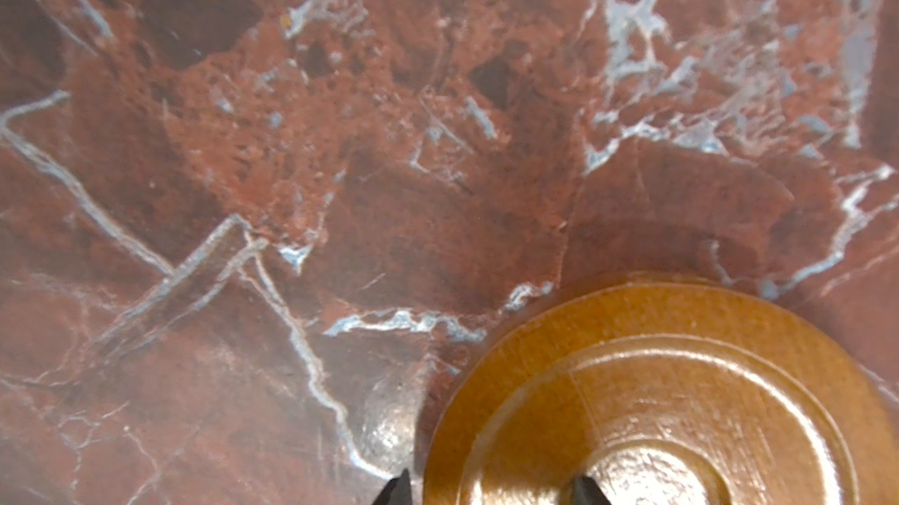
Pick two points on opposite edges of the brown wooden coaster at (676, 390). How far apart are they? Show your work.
True size ~ 10.0 cm
Edges: (430, 449), (898, 449)
Size in pixels = 898 - 430 = 468 px
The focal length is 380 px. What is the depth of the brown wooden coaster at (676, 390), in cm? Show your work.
Distance = focal length * true size / size in pixels = 380 * 10.0 / 468 = 8.1 cm
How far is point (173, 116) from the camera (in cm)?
8.8
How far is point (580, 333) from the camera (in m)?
0.080
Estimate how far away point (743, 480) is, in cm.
8.4
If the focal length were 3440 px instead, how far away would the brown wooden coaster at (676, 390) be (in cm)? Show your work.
Distance = focal length * true size / size in pixels = 3440 * 10.0 / 468 = 73.5 cm
